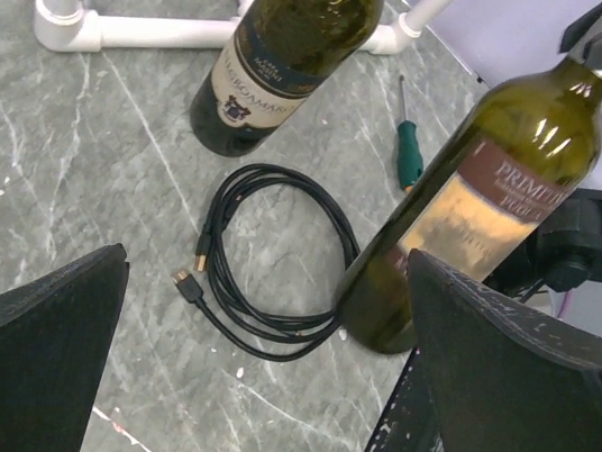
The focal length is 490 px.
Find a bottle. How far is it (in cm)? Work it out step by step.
Position in the image: (311, 18)
Opposite edges: (254, 1), (343, 60)
Apparent size = sqrt((343 - 254)^2 + (60 - 1)^2) = 107 px
True size ≈ 6.8 cm
Depth = focal length * true size / apparent size = 490 * 6.8 / 107 = 31.1 cm
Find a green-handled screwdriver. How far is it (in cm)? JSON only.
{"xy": [410, 156], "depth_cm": 53.1}
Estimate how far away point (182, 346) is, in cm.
37.6
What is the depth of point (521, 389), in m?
0.078
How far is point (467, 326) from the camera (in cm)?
10.1
